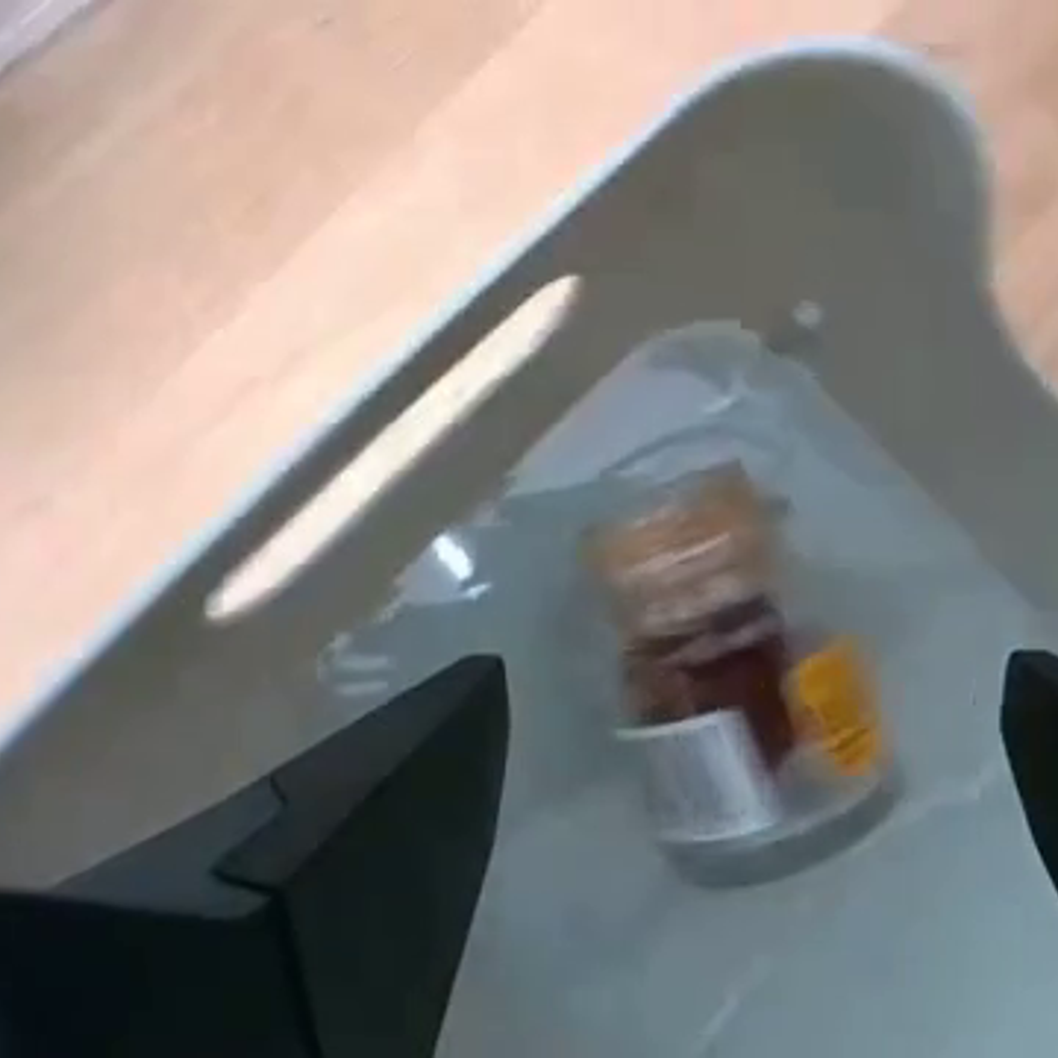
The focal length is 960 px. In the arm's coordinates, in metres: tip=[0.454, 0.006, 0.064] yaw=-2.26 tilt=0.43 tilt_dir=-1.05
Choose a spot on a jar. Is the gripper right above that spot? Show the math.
Jar: pixel (706, 692)
Spot straight below the gripper: (679, 672)
Offset right in the image ≈ 0.004 m
Offset up in the image ≈ -0.003 m
Image right, in the arm's axes = (cos(yaw), sin(yaw)) = (cos(-2.26), sin(-2.26)) = (-0.636, -0.772)
Image up, in the arm's axes = (-sin(yaw), cos(yaw)) = (0.772, -0.636)
Move = offset right * image right + offset up * image up = 0.004 * (-0.636, -0.772) + (-0.003) * (0.772, -0.636) = (-0.005, -0.001) m
Goal = tip + move = (0.454, 0.006) + (-0.005, -0.001) = (0.449, 0.005) m
Distance to move = sqrt((-0.005)^2 + (-0.001)^2) = 0.005 m
Lined up (within 0.02 m)? 0.005 < 0.02, so yes
